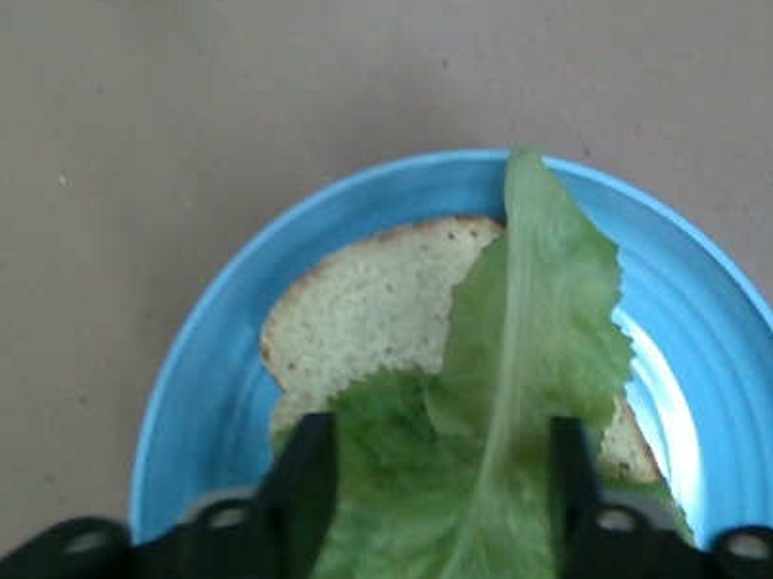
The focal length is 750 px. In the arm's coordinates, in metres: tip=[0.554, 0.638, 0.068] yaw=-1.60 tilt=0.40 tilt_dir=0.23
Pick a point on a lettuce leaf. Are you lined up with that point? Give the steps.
Lettuce leaf: pixel (436, 555)
Where the gripper would land: (468, 447)
Gap right in the picture ~ -0.008 m
Gap up in the picture ~ -0.027 m
Picture right, in the arm's axes = (cos(yaw), sin(yaw)) = (cos(-1.60), sin(-1.60)) = (-0.029, -1.000)
Picture up, in the arm's axes = (-sin(yaw), cos(yaw)) = (1.000, -0.029)
Move = gap right * picture right + gap up * picture up = -0.008 * (-0.029, -1.000) + (-0.027) * (1.000, -0.029) = (-0.027, 0.009) m
New position = tip + move = (0.554, 0.638) + (-0.027, 0.009) = (0.527, 0.647) m
Distance to move = sqrt((-0.027)**2 + 0.009**2) = 0.028 m
Lined up (within 0.02 m)? 0.028 >= 0.02, so no
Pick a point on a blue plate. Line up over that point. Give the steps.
Blue plate: pixel (722, 395)
Where the gripper would land: (468, 447)
Gap right in the picture ~ 0.073 m
Gap up in the picture ~ 0.012 m
Picture right, in the arm's axes = (cos(yaw), sin(yaw)) = (cos(-1.60), sin(-1.60)) = (-0.029, -1.000)
Picture up, in the arm's axes = (-sin(yaw), cos(yaw)) = (1.000, -0.029)
Move = gap right * picture right + gap up * picture up = 0.073 * (-0.029, -1.000) + 0.012 * (1.000, -0.029) = (0.010, -0.073) m
New position = tip + move = (0.554, 0.638) + (0.010, -0.073) = (0.564, 0.565) m
Distance to move = sqrt(0.010**2 + (-0.073)**2) = 0.074 m
Lined up to begin with (within 0.02 m)? 0.074 >= 0.02, so no
